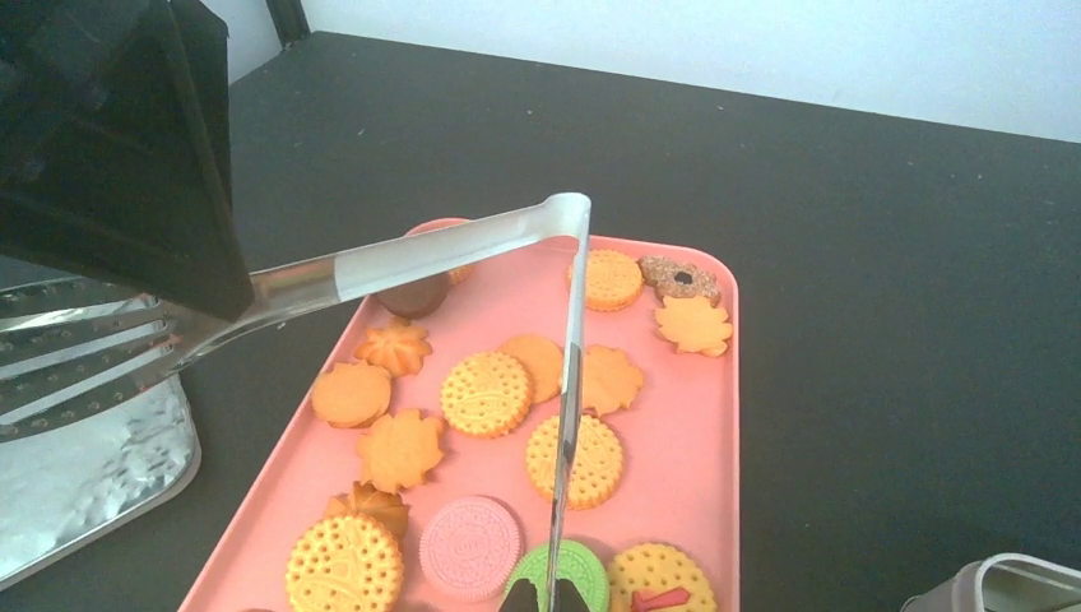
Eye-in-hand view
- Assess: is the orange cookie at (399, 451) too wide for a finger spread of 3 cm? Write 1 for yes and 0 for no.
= 1
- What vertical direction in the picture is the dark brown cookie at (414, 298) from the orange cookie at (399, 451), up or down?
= up
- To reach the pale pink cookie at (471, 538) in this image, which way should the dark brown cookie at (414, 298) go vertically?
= down
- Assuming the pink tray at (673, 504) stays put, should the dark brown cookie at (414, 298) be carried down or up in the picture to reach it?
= down
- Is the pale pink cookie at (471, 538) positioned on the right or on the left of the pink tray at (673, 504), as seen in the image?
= left
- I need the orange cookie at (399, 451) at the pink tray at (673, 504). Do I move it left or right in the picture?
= right
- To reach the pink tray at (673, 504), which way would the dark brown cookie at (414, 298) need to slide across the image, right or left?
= right
